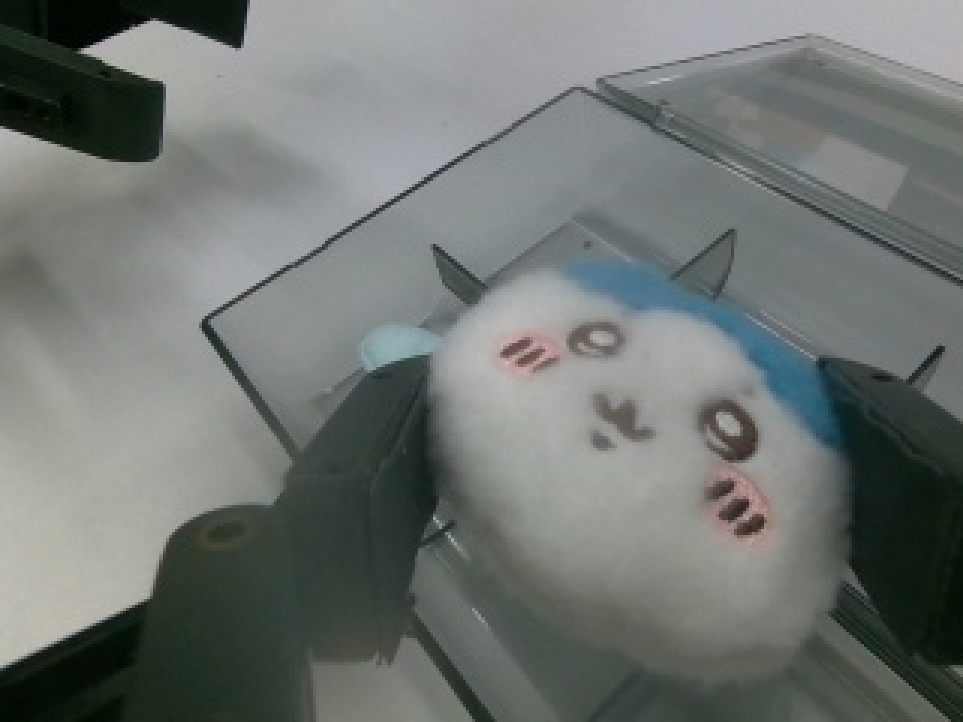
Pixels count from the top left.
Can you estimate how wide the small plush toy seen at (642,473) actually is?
5.8 cm
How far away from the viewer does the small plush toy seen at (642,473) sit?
7.5 cm
